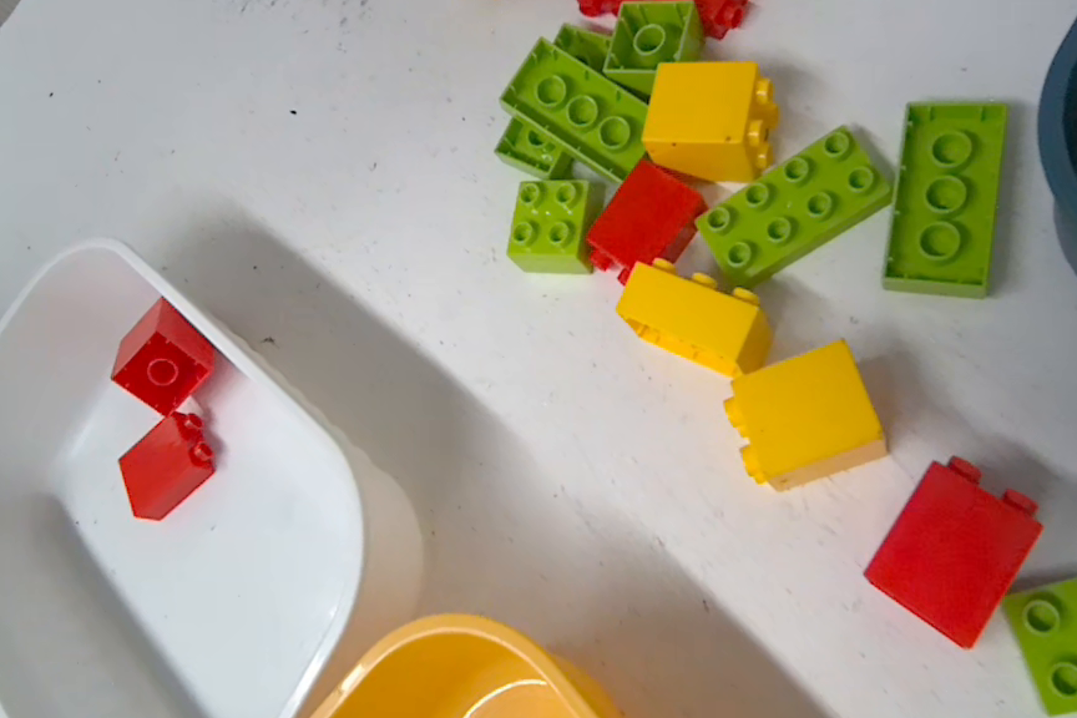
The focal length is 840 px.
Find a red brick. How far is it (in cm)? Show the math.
Location: (952, 550)
Endpoints: (915, 614), (991, 493)
Size in the image = sqrt((991 - 915)^2 + (614 - 493)^2) = 143 px
True size: about 3.9 cm
Distance from the camera = focal length * true size / size in the image = 840 * 3.9 / 143 = 22.9 cm
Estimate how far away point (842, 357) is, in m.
0.265
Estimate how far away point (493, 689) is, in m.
0.306
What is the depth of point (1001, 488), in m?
0.264
